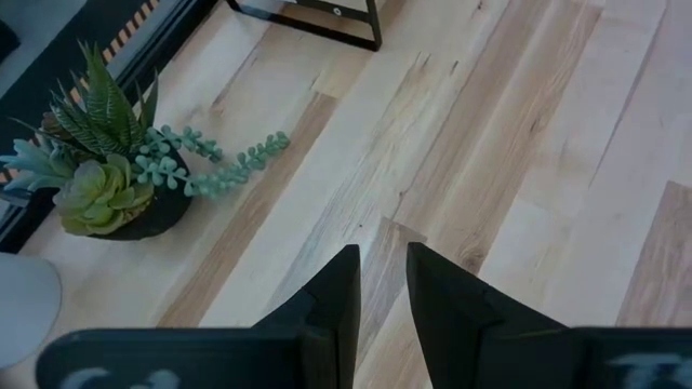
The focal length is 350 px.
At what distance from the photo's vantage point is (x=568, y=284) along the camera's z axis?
240 millimetres

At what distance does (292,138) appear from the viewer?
334 mm

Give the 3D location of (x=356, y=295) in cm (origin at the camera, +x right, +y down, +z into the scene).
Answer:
(0.2, 2.2, 8.1)

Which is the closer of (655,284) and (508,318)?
(508,318)

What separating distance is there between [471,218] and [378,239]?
74 millimetres

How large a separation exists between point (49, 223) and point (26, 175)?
120 mm

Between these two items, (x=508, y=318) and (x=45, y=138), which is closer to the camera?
(x=508, y=318)

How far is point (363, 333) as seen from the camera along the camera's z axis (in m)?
0.26

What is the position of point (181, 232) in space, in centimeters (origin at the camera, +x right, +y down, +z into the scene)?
(-15.6, 3.2, 32.4)

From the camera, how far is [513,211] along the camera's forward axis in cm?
26.6

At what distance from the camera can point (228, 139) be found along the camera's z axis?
0.35 meters

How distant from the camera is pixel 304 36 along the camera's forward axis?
0.38m

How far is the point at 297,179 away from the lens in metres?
0.32

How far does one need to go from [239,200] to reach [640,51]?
368mm

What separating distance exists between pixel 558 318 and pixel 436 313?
206mm

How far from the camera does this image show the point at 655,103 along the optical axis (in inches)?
10.66

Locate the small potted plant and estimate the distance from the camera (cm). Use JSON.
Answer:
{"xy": [109, 184], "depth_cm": 26.5}

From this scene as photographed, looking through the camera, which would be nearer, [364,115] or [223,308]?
[223,308]
